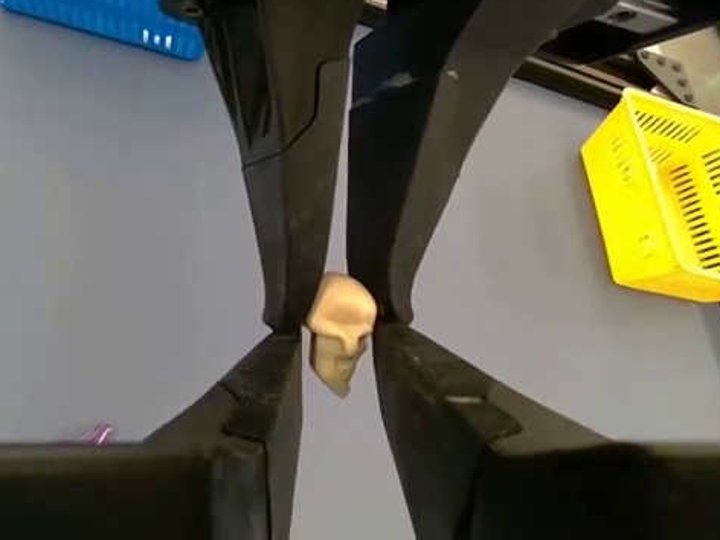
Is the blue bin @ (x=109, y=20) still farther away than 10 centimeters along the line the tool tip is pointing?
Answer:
Yes
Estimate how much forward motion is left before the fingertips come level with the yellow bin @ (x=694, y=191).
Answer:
About 30.7 centimeters, forward only.
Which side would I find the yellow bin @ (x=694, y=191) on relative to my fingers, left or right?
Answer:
right
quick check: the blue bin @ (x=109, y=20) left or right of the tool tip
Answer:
Left.
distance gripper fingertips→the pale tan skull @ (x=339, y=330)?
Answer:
It measures 1.1 centimeters.
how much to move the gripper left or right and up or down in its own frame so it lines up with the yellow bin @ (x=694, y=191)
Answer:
Go 32.3 centimeters to the right and 3.0 centimeters down.
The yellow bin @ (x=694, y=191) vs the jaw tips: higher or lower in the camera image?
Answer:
In the camera image, the yellow bin @ (x=694, y=191) appears higher than the jaw tips.
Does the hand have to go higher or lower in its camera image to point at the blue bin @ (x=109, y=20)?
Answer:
Direction: up.
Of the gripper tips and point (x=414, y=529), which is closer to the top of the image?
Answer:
The gripper tips are nearer the top of the image than point (x=414, y=529).
